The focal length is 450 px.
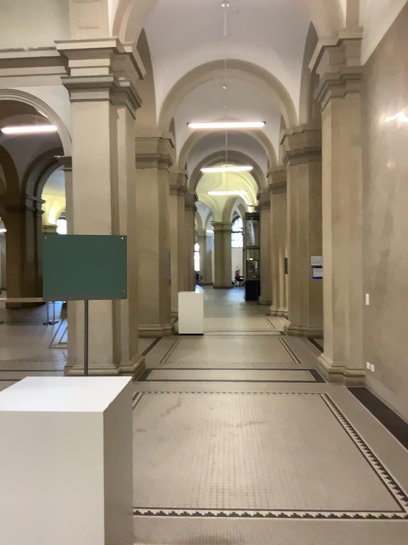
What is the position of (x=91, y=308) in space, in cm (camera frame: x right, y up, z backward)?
(-70, -26, -282)

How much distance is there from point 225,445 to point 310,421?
40.6 inches

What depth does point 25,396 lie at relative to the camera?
212 cm

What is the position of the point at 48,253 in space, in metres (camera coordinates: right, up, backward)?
(-0.94, 0.08, -2.75)

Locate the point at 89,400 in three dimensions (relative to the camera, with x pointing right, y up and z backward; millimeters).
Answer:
(-524, -614, -2084)

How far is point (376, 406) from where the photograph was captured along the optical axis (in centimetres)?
492

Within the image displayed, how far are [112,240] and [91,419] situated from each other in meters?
1.22

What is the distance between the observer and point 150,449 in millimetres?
3920

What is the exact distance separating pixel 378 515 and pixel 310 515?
427 millimetres

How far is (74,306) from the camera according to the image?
2.77 m

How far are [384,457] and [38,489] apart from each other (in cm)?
288

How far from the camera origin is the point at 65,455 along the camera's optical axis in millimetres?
1959

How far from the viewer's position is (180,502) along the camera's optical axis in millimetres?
3061

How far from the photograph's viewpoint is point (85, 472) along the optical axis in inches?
77.2

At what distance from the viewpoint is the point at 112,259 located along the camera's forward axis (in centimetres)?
284

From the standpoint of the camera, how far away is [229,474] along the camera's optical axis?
3.45 metres
